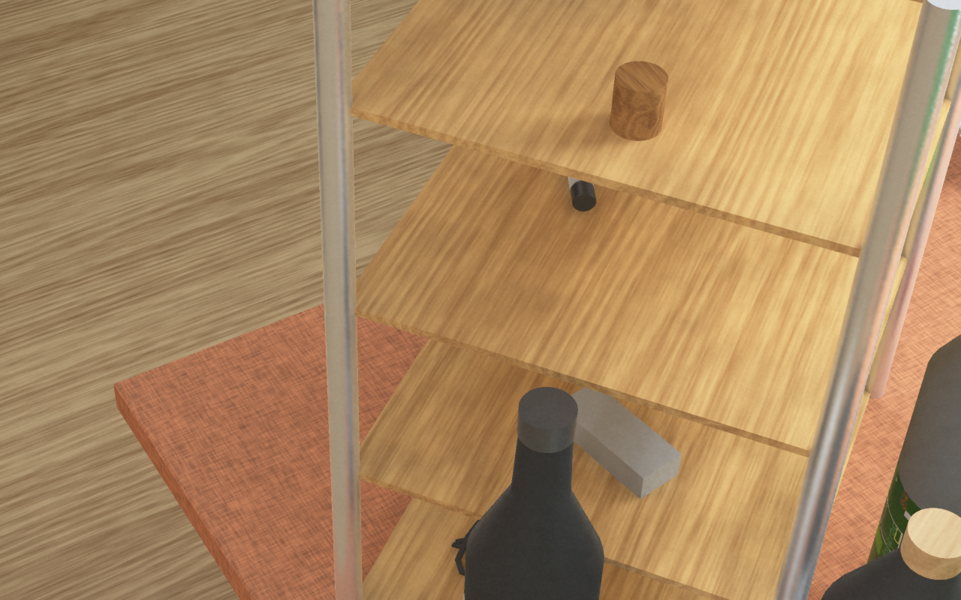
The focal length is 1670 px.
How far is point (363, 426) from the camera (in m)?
1.235
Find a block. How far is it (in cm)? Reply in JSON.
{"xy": [623, 443], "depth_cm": 101.4}
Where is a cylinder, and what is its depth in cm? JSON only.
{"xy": [638, 100], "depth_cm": 80.1}
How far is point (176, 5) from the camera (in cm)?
283.0
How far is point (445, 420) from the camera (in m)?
1.049
